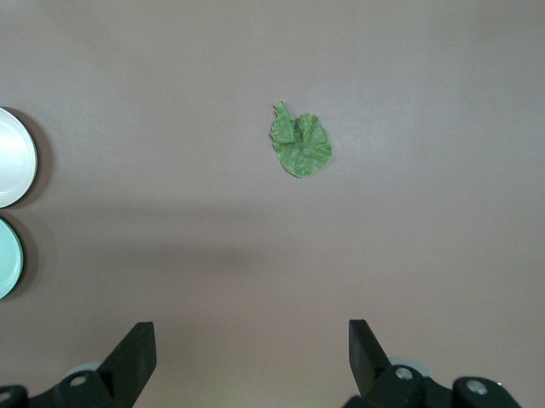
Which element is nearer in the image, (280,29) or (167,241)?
(280,29)

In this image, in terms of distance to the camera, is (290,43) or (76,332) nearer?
(290,43)

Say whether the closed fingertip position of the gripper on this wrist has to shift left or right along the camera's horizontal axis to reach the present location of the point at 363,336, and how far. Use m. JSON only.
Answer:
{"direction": "right", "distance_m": 0.046}

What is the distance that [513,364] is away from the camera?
2.150ft

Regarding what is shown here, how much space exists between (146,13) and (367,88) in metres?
0.427

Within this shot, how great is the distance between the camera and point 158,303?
0.659 meters

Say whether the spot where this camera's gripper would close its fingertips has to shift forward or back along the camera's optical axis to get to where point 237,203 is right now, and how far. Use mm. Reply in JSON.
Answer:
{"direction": "forward", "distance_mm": 468}

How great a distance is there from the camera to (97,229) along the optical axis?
64.4 cm

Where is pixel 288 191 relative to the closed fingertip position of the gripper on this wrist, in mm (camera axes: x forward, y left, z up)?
(462, -37, 86)

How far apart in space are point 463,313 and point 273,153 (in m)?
0.488

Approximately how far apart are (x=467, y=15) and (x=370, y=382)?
0.687 metres

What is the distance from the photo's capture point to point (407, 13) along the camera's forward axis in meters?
0.583

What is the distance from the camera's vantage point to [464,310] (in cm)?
64.5

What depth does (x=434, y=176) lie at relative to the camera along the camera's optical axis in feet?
2.021

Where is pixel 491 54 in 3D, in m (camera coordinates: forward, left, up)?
(0.587, -0.391, 0.272)

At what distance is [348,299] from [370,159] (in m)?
0.276

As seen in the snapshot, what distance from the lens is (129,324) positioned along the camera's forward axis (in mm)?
665

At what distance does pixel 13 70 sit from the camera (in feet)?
2.009

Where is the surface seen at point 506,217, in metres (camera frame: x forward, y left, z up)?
(0.622, -0.441, -0.023)

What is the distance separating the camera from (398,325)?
65.2 centimetres

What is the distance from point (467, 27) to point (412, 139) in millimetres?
217

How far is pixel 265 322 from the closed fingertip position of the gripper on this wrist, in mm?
524

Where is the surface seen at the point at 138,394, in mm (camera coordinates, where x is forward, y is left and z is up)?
(129, 54, -75)

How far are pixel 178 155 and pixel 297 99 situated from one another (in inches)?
9.71

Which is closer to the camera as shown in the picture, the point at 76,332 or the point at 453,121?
the point at 453,121
